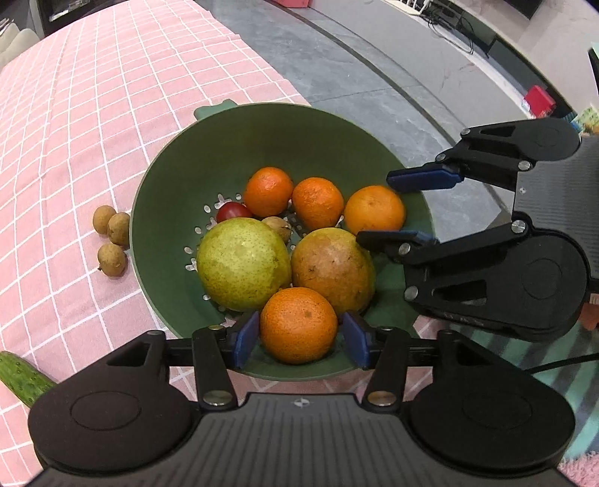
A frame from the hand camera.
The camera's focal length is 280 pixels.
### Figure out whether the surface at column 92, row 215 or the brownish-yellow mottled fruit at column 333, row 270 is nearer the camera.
The brownish-yellow mottled fruit at column 333, row 270

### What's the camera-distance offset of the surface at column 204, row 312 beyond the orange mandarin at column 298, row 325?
Approximately 4.1 centimeters

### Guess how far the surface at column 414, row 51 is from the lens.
Approximately 109.0 centimeters

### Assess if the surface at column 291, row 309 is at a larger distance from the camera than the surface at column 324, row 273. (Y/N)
N

